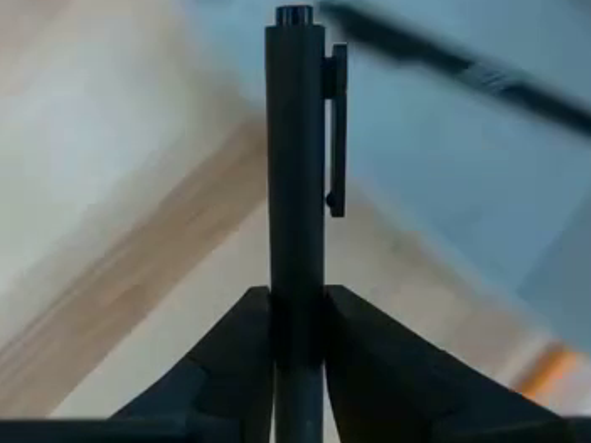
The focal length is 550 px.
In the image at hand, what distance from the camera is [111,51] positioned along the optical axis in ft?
0.64

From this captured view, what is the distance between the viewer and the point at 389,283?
0.759ft

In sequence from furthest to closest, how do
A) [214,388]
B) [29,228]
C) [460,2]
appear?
1. [460,2]
2. [29,228]
3. [214,388]

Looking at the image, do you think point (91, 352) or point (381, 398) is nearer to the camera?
point (381, 398)

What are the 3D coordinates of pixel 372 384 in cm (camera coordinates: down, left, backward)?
(2.3, -1.0, -7.7)

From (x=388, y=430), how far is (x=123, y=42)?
171 mm

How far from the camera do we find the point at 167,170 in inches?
7.97

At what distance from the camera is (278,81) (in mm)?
92

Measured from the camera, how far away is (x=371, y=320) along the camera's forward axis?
9.0 centimetres

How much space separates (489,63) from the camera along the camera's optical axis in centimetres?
23.3

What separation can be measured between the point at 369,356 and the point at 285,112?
0.04 meters

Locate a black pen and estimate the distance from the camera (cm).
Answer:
(295, 160), 9.4 cm

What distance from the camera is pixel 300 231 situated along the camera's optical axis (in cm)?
9.7

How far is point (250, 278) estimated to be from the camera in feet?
0.70

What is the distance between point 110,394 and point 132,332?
25 mm

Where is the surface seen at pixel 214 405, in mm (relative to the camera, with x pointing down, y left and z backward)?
(21, 9, -61)

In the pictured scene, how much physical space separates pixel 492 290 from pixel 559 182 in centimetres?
5.6
